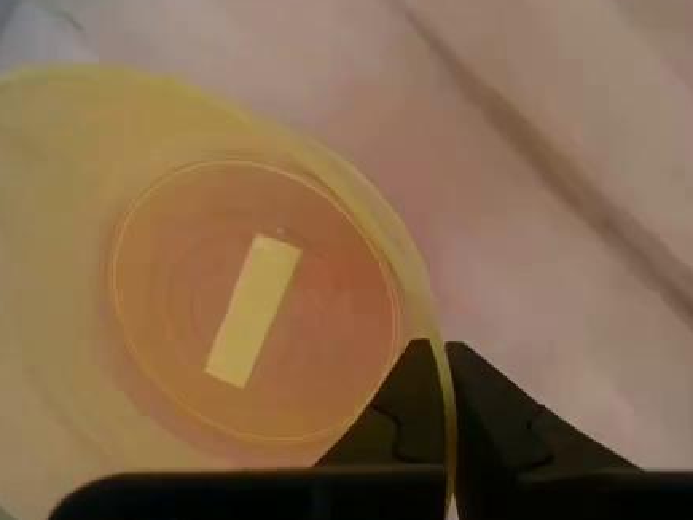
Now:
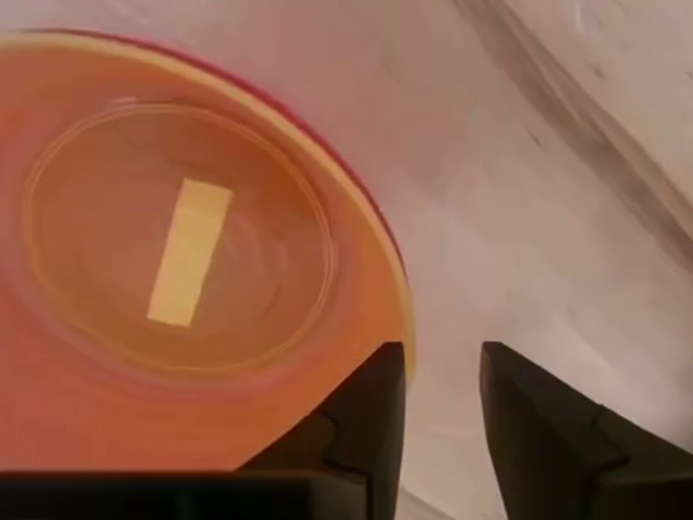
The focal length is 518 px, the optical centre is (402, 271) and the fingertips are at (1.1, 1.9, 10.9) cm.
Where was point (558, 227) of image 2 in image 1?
[577, 286]
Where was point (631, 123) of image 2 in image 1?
[629, 206]
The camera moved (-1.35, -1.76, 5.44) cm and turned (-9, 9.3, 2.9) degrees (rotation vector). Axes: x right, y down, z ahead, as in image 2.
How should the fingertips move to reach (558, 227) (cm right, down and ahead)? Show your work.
In image 1: (577, 286)
Lens distortion: small
With the camera's turn undone = (577, 286) rotated by (9, -9.3, -2.9) degrees = (487, 199)
Parallax in x = 487 − 558 = -71 px
Pixels from centre = 487 − 402 = 85 px
Depth = (focal length × move right − pixels from centre × move ahead) / parallax = (518 × (-1.35) − 85 × 5.44) / (-71) = (-699.3 − 462.4) / (-71) = -1161.7 / (-71) = 16.4 cm
Right of the camera = (x − centre x) × depth / focal length = (558 − 402) × 16.4 / 518 = 4.9 cm
Down from the camera = (y − centre y) × depth / focal length = (227 − 271) × 16.4 / 518 = -1.4 cm
Offset = (right, down, depth) − fingertips = (4.9, -1.4, 16.4) − (1.1, 1.9, 10.9) = (3.8, -3.3, 5.5) cm
Between the fingers? no
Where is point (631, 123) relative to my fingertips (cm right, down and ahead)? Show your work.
In image 1: (629, 206)
Lens distortion: small
With the camera's turn undone = (629, 206) rotated by (9, -9.3, -2.9) degrees = (535, 118)
Parallax in x = 535 − 631 = -96 px
Pixels from centre = 535 − 402 = 133 px
Depth = (focal length × move right − pixels from centre × move ahead) / parallax = (518 × (-1.35) − 133 × 5.44) / (-96) = (-699.3 − 723.52) / (-96) = -1422.82 / (-96) = 14.8 cm
Right of the camera = (x − centre x) × depth / focal length = (631 − 402) × 14.8 / 518 = 6.5 cm
Down from the camera = (y − centre y) × depth / focal length = (123 − 271) × 14.8 / 518 = -4.2 cm
Offset = (right, down, depth) − fingertips = (6.5, -4.2, 14.8) − (1.1, 1.9, 10.9) = (5.4, -6.1, 3.9) cm
Between the fingers? no
